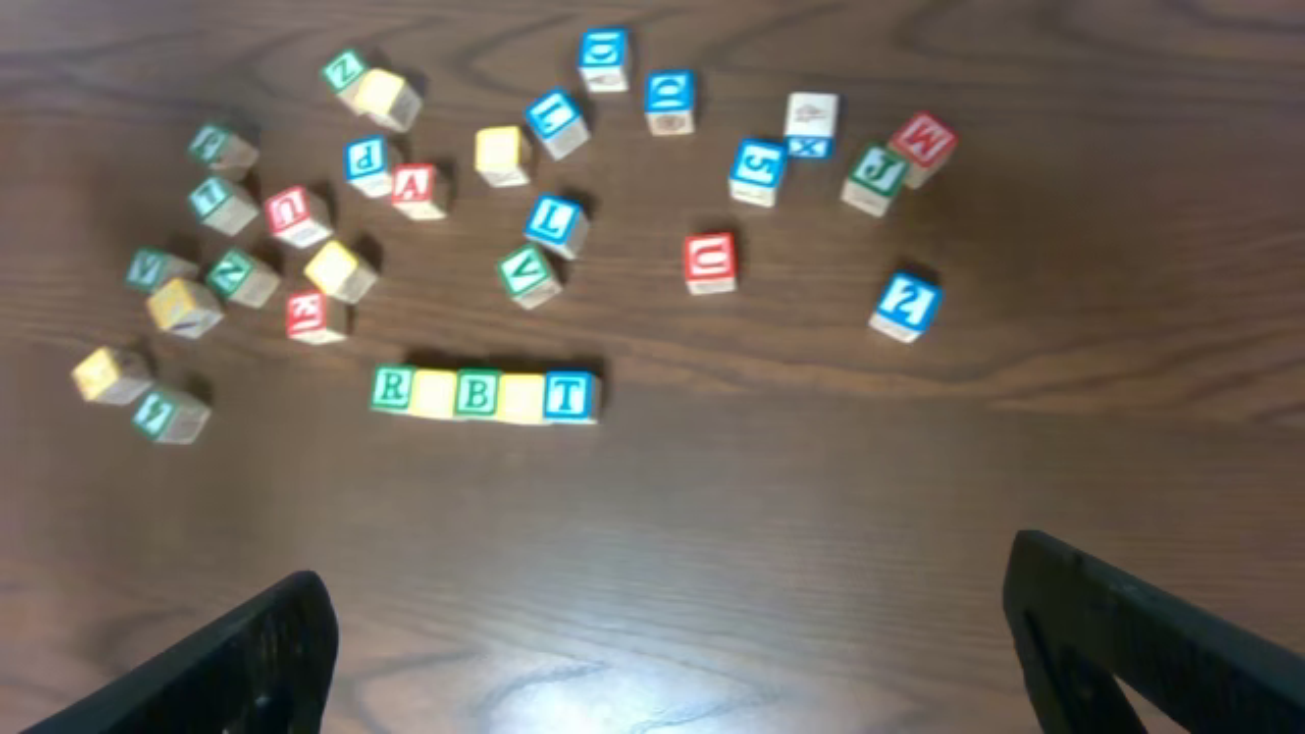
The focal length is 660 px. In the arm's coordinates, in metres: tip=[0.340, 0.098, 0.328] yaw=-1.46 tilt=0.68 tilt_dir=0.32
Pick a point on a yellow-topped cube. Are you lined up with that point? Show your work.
Yellow-topped cube: at (518, 386)
Spot straight below the gripper: (735, 540)
Offset right in the picture ≈ -0.134 m
Offset up in the picture ≈ 0.095 m
Picture right, in the arm's axes = (cos(yaw), sin(yaw)) = (cos(-1.46), sin(-1.46)) = (0.111, -0.994)
Picture up, in the arm's axes = (-sin(yaw), cos(yaw)) = (0.994, 0.111)
Move = offset right × picture right + offset up × picture up = -0.134 × (0.111, -0.994) + 0.095 × (0.994, 0.111) = (0.080, 0.144) m
New position = tip + move = (0.340, 0.098) + (0.080, 0.144) = (0.420, 0.242) m
Distance to move = √(0.080² + 0.144²) = 0.165 m
Lined up (within 0.02 m)? 0.165 ≥ 0.02, so no
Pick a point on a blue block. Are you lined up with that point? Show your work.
Blue block: at (763, 155)
Spot straight below the gripper: (735, 540)
Offset right in the picture ≈ 0.026 m
Offset up in the picture ≈ 0.241 m
Picture right, in the arm's axes = (cos(yaw), sin(yaw)) = (cos(-1.46), sin(-1.46)) = (0.111, -0.994)
Picture up, in the arm's axes = (-sin(yaw), cos(yaw)) = (0.994, 0.111)
Move = offset right × picture right + offset up × picture up = 0.026 × (0.111, -0.994) + 0.241 × (0.994, 0.111) = (0.242, 0.001) m
New position = tip + move = (0.340, 0.098) + (0.242, 0.001) = (0.582, 0.099) m
Distance to move = √(0.242² + 0.001²) = 0.242 m
Lined up (within 0.02 m)? 0.242 ≥ 0.02, so no
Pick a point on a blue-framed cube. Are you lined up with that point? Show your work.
Blue-framed cube: at (912, 296)
Spot straight below the gripper: (735, 540)
Offset right in the picture ≈ 0.110 m
Offset up in the picture ≈ 0.143 m
Picture right, in the arm's axes = (cos(yaw), sin(yaw)) = (cos(-1.46), sin(-1.46)) = (0.111, -0.994)
Picture up, in the arm's axes = (-sin(yaw), cos(yaw)) = (0.994, 0.111)
Move = offset right × picture right + offset up × picture up = 0.110 × (0.111, -0.994) + 0.143 × (0.994, 0.111) = (0.154, -0.093) m
New position = tip + move = (0.340, 0.098) + (0.154, -0.093) = (0.494, 0.005) m
Distance to move = √(0.154² + (-0.093)²) = 0.180 m
Lined up (within 0.02 m)? 0.180 ≥ 0.02, so no
